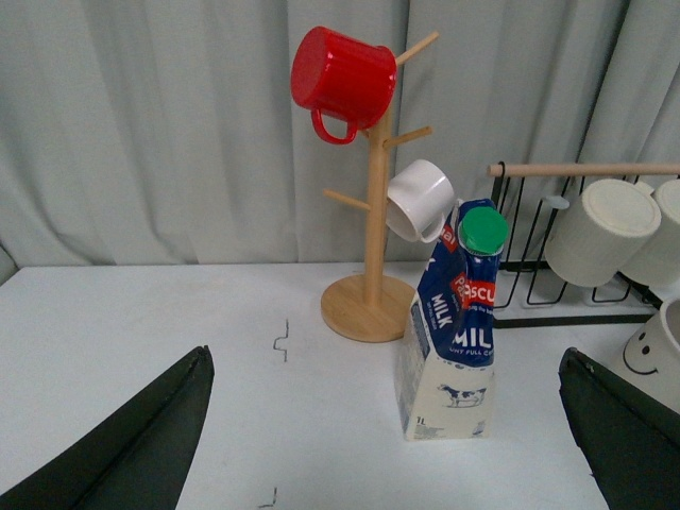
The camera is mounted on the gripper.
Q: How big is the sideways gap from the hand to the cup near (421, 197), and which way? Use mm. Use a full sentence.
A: Measured sideways from the fingers, the position of the cup near (421, 197) is 77 mm right.
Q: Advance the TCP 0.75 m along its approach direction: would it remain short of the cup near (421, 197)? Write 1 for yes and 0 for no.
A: 0
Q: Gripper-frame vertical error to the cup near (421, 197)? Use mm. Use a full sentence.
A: For the arm to point straight at the cup near (421, 197), its up/down shift in the gripper's frame is 96 mm down.
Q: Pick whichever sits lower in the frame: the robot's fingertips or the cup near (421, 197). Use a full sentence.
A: In the frame, the robot's fingertips appear lower than the cup near (421, 197).
